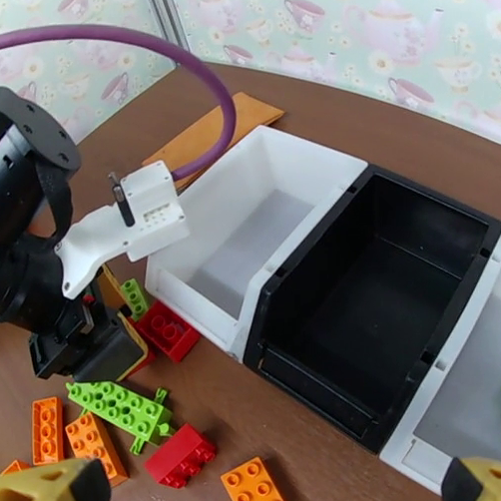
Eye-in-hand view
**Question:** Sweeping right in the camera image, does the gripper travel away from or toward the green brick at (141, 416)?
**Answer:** Away from.

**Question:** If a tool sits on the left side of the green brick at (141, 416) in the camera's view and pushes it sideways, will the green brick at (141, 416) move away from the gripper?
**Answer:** No.

